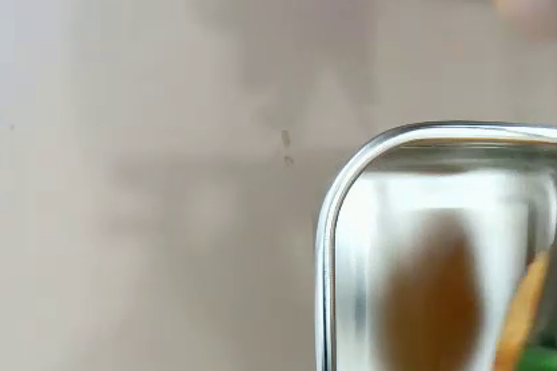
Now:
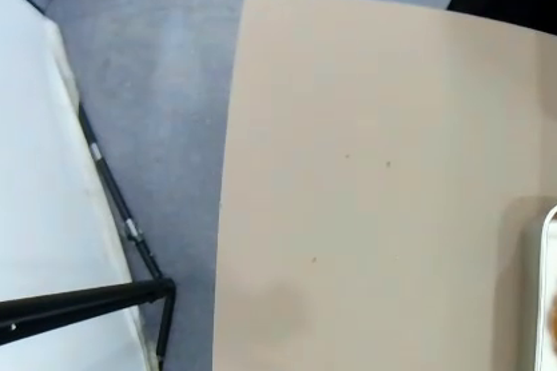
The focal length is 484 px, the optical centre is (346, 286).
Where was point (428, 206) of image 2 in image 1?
[55, 178]
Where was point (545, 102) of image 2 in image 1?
[212, 4]
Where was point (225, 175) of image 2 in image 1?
out of view
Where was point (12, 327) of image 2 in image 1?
out of view
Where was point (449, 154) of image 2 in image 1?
[77, 107]
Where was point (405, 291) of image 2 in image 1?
[44, 286]
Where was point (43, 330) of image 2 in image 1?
out of view
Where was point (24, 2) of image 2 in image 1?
out of view
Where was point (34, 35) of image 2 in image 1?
out of view
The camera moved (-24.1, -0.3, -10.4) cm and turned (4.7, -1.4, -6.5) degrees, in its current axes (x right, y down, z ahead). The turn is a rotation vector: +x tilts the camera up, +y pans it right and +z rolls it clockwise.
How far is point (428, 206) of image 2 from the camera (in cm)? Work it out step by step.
Same point in image 1: (55, 178)
Lens distortion: too large to triangulate
Depth ≈ 38.6 cm
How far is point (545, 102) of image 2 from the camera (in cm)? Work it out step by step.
Same point in image 1: (212, 4)
Lens distortion: too large to triangulate
Depth ≈ 39.2 cm
